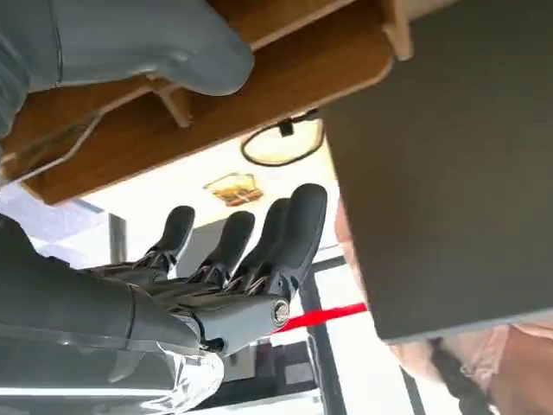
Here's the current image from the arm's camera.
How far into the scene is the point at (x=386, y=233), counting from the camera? 19 centimetres
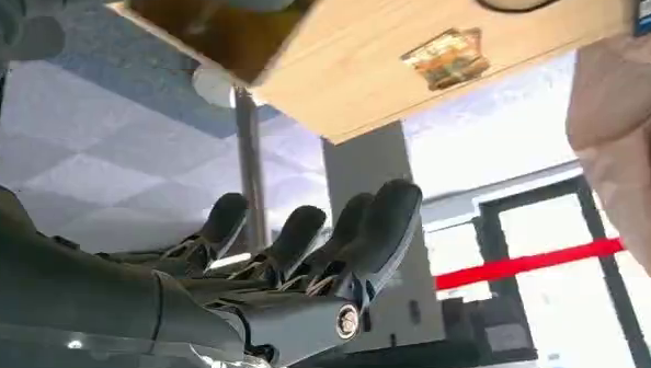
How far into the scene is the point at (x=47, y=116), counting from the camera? 168 centimetres
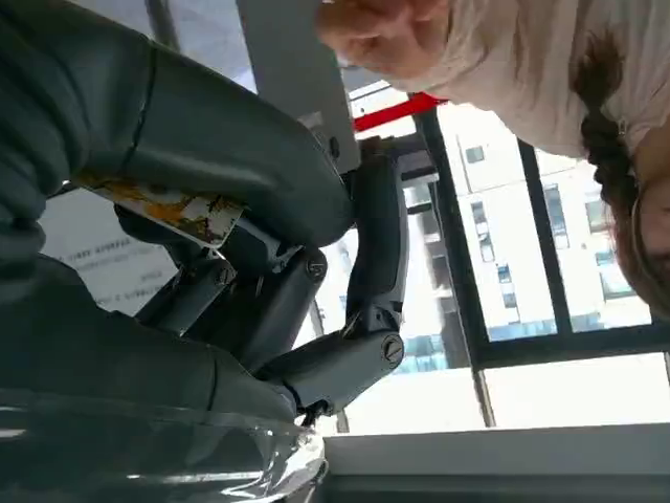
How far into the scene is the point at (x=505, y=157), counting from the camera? 316 centimetres
